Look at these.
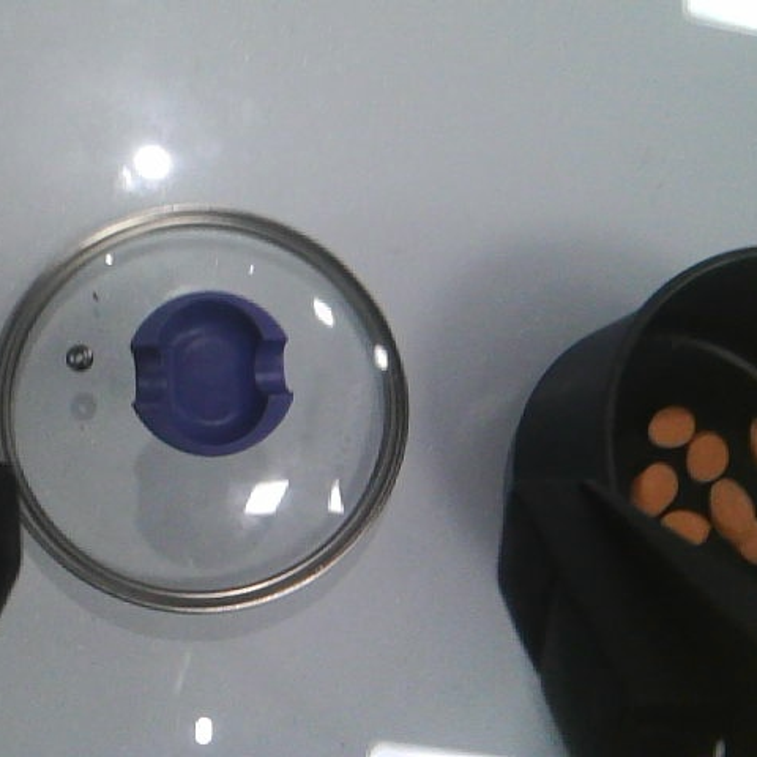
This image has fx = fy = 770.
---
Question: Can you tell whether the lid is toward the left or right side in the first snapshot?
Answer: Left.

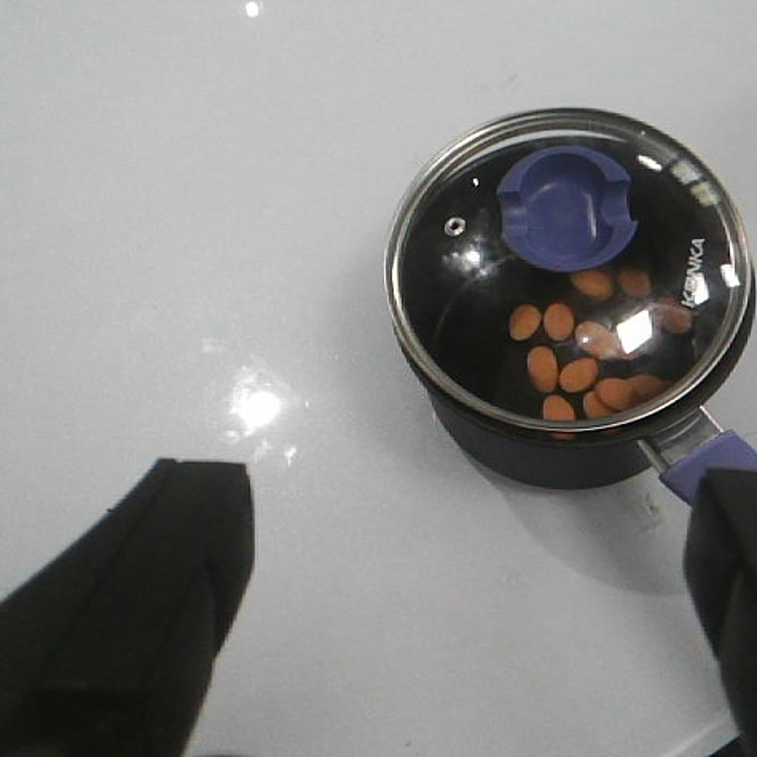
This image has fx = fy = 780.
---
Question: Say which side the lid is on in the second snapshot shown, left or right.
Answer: Right.

